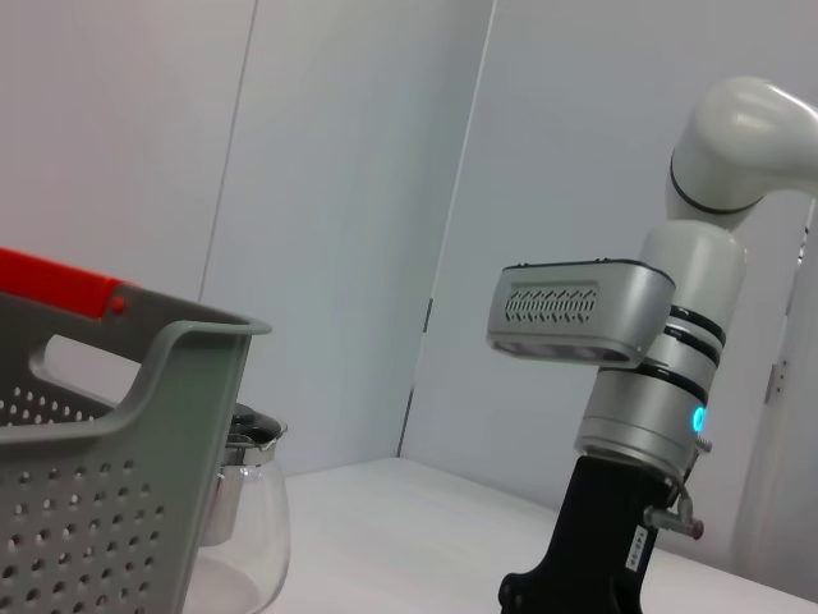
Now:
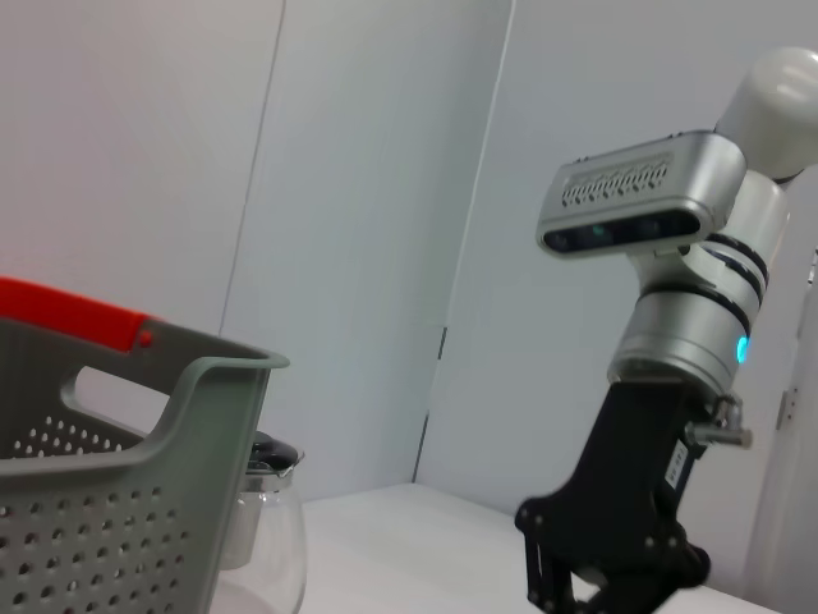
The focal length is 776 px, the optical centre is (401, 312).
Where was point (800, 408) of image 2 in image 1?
[789, 381]
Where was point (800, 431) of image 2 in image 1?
[789, 404]
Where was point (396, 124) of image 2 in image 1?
[382, 89]
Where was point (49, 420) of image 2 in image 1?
[17, 391]
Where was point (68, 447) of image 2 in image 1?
[38, 419]
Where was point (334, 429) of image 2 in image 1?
[317, 402]
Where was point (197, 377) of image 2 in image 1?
[171, 343]
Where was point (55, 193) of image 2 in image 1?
[23, 153]
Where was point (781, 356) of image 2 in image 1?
[771, 328]
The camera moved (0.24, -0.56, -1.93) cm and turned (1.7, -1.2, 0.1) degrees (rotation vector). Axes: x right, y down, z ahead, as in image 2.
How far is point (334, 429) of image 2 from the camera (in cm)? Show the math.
Match in image 1: (317, 402)
Lens distortion: small
Without the rotation = (317, 402) rotated by (-1.7, 1.2, -0.1) degrees = (333, 425)
Disparity in y = 425 - 429 = -4 px, too small to triangulate
Estimated depth ~ 84.7 cm
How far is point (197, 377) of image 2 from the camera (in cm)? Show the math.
Match in image 1: (171, 343)
Lens distortion: small
Without the rotation = (171, 343) rotated by (-1.7, 1.2, -0.1) degrees = (188, 366)
Disparity in y = 366 - 377 = -11 px
Pixels from centre = 366 - 312 = 54 px
Depth = (focal length * move down - pixels from centre * move ahead) / disparity = (776 * (-0.56) - 54 * (-1.93)) / (-11) = (-434.56 - (-104.22)) / (-11) = -330.34 / (-11) = 30.0 cm
